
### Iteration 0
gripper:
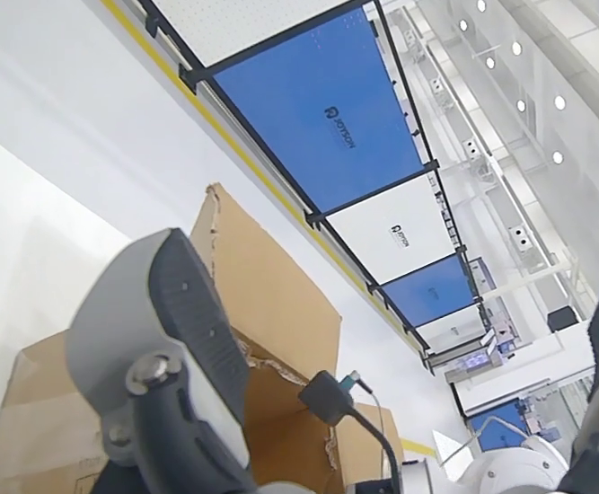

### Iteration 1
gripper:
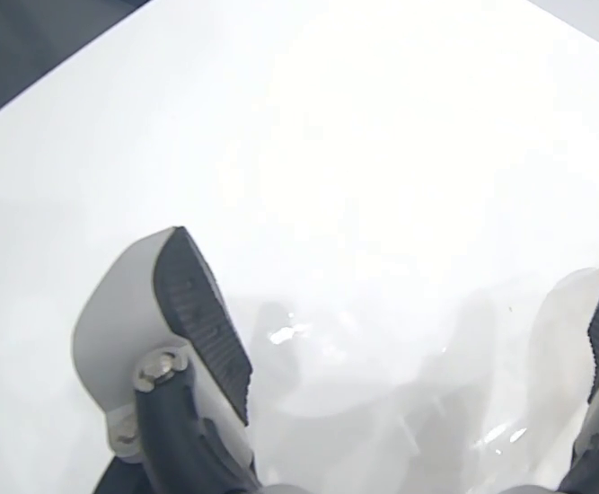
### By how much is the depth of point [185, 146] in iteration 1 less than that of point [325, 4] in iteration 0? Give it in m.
2.07 metres

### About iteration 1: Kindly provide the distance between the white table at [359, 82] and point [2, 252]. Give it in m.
0.17 metres

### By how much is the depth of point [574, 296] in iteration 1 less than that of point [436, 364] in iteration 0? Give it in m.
6.35 metres

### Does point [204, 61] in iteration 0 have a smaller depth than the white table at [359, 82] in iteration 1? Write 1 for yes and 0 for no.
0

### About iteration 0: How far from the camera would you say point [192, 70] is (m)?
2.56 metres

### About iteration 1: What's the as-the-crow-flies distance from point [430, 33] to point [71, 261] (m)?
0.22 metres

